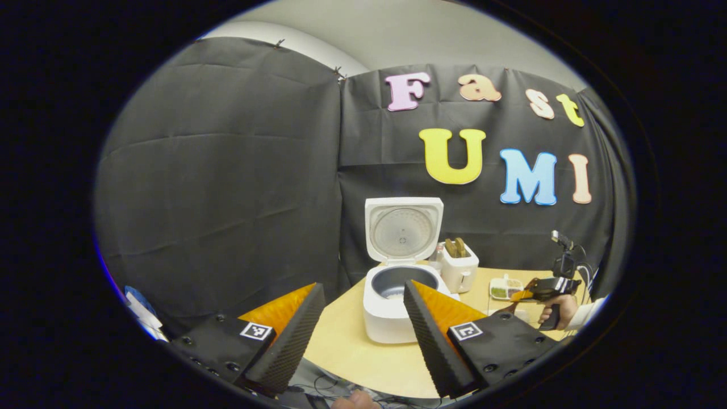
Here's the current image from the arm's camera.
Input: What's the depth of the surface at (284,179) in this frame?
Output: Roughly 83.6 centimetres.
Input: Work out how far the dark inner pot at (397,282) is from the camera's viewpoint.
Output: Roughly 62.0 centimetres.
Input: closest to cam between the surface at (312,172) and the surface at (340,87)?
Output: The surface at (312,172).
